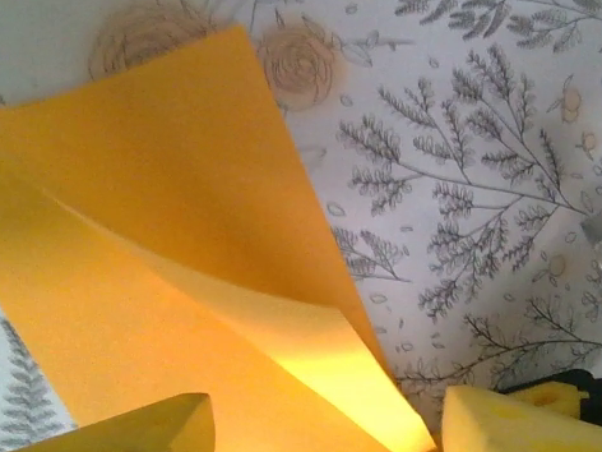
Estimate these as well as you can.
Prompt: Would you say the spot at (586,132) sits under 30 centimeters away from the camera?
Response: Yes.

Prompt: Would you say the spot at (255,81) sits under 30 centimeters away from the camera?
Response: Yes.

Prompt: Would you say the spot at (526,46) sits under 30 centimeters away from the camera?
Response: Yes.

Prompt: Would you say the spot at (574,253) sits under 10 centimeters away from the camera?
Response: No.

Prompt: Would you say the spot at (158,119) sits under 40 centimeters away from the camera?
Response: Yes.

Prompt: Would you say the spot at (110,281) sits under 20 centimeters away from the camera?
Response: Yes.

